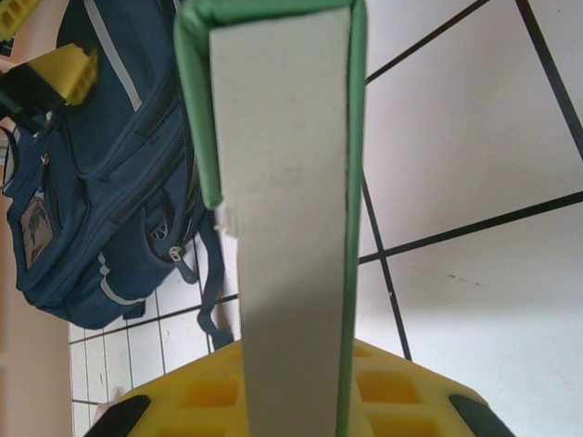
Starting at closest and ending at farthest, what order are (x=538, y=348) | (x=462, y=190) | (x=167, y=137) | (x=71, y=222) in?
1. (x=538, y=348)
2. (x=462, y=190)
3. (x=167, y=137)
4. (x=71, y=222)

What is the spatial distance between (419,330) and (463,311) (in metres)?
0.026

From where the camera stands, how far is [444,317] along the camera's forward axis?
0.179 metres

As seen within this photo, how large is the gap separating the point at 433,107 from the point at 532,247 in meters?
0.082

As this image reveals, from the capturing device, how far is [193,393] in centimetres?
6.8

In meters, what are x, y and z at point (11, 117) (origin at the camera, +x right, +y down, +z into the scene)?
(-0.235, -0.085, 0.303)

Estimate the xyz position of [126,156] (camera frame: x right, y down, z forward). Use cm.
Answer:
(-13.6, -5.1, 29.9)

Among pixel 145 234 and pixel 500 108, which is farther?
pixel 145 234

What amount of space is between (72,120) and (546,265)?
0.382m

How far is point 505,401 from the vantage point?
0.158m

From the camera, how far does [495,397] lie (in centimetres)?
16.1

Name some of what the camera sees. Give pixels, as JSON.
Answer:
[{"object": "thin green notebook", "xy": [280, 181]}]

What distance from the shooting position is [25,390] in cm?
65.0

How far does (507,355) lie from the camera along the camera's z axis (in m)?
0.158

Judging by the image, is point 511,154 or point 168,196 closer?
point 511,154

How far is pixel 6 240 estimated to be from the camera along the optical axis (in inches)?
27.95

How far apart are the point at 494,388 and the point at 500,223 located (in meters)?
0.073

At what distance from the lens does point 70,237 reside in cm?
33.9
